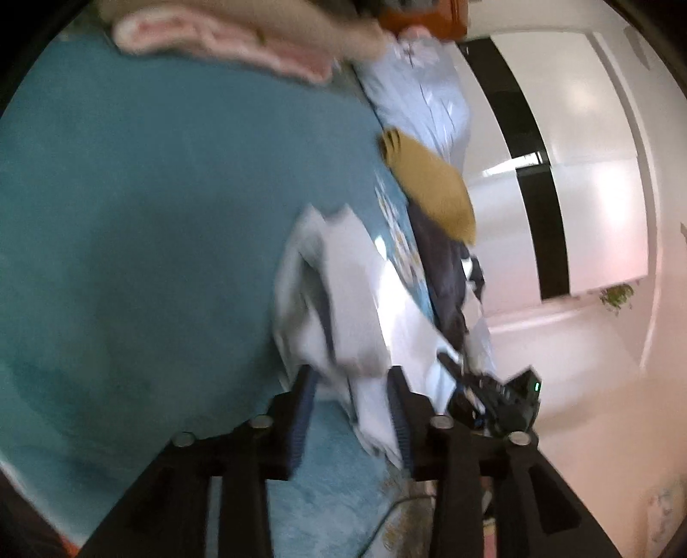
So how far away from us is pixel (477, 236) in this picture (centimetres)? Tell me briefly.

Measured from the camera, pixel (477, 236) is 174.7 cm away.

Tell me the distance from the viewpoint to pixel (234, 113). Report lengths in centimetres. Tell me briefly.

The camera sees pixel (234, 113) at a depth of 15.2 cm.

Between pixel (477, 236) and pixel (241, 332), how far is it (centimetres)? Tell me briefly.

The distance of pixel (241, 332) from pixel (477, 236) is about 197.6 cm.

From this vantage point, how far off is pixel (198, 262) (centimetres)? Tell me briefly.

In camera coordinates, pixel (198, 262) has a depth of 12.0 cm.

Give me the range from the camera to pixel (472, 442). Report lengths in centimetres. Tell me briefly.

In this image, the depth of pixel (472, 442) is roughly 6.6 cm.

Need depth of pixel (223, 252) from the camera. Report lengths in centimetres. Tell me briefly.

The depth of pixel (223, 252) is 13.6 cm.

